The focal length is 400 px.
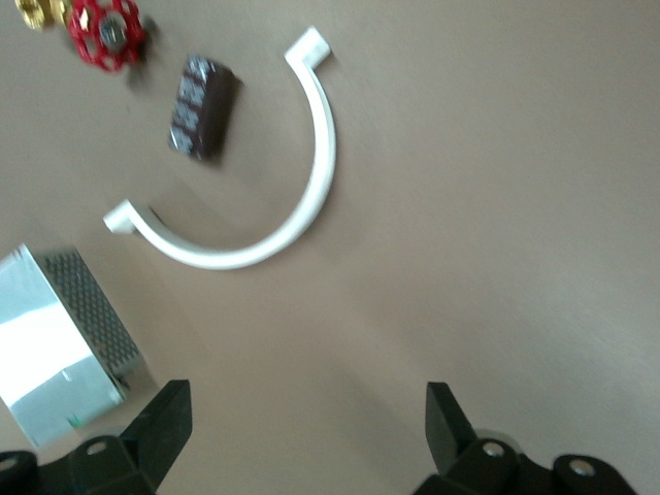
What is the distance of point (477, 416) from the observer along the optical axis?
279mm

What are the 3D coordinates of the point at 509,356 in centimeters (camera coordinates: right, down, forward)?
(12.0, 7.1, 26.9)

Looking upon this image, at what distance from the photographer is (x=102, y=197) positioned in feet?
1.016

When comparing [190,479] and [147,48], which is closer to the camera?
[147,48]

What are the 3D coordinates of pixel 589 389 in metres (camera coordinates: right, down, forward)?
(0.170, 0.091, 0.263)

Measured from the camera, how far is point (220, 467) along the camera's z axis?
32.4 cm

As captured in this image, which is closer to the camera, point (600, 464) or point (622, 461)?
point (600, 464)

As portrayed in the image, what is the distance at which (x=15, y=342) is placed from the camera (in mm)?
299

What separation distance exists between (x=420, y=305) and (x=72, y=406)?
0.883ft

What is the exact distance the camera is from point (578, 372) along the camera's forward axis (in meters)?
0.263

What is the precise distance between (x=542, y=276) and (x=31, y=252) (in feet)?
1.167

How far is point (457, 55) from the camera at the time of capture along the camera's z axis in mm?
249

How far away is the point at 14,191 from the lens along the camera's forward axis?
0.324 metres

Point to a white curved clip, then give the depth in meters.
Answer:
(299, 218), 0.263 meters

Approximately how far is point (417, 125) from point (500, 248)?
9.7 centimetres

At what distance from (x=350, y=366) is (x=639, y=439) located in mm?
196

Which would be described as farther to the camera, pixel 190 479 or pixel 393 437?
pixel 190 479

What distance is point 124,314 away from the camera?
0.322 metres
